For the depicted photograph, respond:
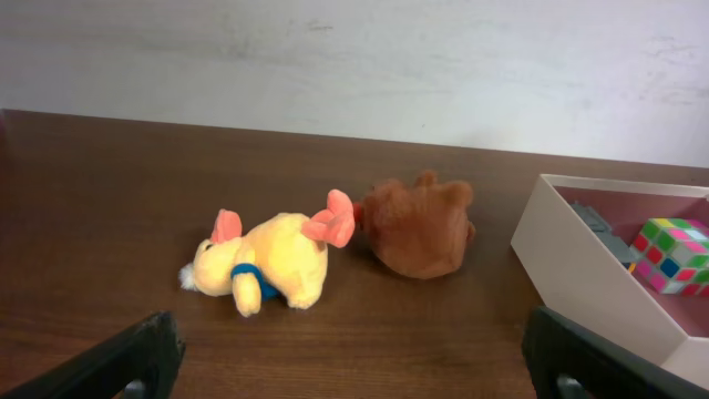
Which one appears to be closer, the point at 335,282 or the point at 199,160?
the point at 335,282

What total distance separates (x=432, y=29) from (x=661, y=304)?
45.2 cm

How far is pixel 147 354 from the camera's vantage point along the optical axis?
0.081 m

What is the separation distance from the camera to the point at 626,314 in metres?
0.244

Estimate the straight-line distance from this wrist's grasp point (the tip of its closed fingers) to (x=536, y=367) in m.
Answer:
0.048

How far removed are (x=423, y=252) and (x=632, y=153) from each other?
577mm

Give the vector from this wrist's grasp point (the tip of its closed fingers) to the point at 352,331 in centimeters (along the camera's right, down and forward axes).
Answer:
(-0.2, 7.4, 19.9)

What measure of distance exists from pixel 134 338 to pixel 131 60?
629 mm

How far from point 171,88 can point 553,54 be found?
62.0 cm

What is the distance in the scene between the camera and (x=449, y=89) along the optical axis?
595 mm

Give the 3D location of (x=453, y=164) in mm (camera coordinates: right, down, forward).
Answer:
(157, -59, 584)

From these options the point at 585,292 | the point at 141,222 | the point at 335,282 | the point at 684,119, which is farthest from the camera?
the point at 684,119

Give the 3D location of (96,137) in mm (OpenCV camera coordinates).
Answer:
(-396, -96, 542)

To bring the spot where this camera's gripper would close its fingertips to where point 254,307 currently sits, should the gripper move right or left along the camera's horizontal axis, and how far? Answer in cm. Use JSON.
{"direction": "left", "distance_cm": 7.7}

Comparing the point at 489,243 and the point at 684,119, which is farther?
the point at 684,119

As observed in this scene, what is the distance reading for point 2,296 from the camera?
0.954ft

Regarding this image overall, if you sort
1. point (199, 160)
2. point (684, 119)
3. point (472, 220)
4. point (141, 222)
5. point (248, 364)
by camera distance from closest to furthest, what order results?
point (248, 364), point (141, 222), point (472, 220), point (199, 160), point (684, 119)

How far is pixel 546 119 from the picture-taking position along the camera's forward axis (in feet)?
2.054

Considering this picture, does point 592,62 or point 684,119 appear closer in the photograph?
point 592,62

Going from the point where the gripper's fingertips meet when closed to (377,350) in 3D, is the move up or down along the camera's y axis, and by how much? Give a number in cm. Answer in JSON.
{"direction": "down", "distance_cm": 8.4}

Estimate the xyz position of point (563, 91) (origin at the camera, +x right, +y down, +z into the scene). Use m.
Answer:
(0.347, -0.184, 0.599)

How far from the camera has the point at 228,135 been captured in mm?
593

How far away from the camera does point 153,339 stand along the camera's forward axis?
84 mm

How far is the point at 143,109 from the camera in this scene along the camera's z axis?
605 mm

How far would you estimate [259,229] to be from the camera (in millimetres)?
299

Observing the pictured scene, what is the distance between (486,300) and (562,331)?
10.90 inches

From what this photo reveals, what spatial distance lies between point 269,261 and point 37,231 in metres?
0.267
